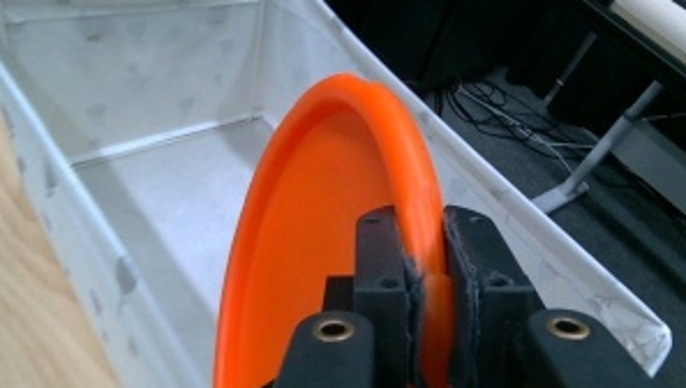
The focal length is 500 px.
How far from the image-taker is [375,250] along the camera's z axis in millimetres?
92

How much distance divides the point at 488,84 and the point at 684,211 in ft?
3.11

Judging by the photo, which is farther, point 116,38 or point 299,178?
point 116,38

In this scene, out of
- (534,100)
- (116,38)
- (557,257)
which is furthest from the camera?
(534,100)

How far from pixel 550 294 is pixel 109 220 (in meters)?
0.41

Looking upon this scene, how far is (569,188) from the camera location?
173.0 centimetres

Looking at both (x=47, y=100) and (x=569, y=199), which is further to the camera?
(x=569, y=199)

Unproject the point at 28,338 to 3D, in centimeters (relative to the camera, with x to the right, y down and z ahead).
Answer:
(-24.4, 11.3, 40.4)

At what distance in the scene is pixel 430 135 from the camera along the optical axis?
43.2cm

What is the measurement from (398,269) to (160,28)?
1.499 ft

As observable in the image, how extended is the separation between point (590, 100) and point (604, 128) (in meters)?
0.12

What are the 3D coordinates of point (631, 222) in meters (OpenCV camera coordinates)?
(1.086, 0.108, 1.803)

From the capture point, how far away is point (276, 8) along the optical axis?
1.728ft

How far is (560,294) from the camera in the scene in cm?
38.5

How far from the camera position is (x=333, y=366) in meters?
0.06

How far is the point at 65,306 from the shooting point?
1.402ft

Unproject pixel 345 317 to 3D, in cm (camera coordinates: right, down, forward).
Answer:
(0.0, 1.8, 7.5)

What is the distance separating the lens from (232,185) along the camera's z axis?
1.807 ft

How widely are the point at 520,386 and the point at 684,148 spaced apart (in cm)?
180.5

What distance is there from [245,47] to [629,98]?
65.70 inches

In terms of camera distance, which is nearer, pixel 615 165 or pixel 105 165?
pixel 105 165

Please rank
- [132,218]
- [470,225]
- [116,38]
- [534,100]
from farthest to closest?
1. [534,100]
2. [132,218]
3. [116,38]
4. [470,225]

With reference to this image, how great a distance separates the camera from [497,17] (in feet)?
5.71
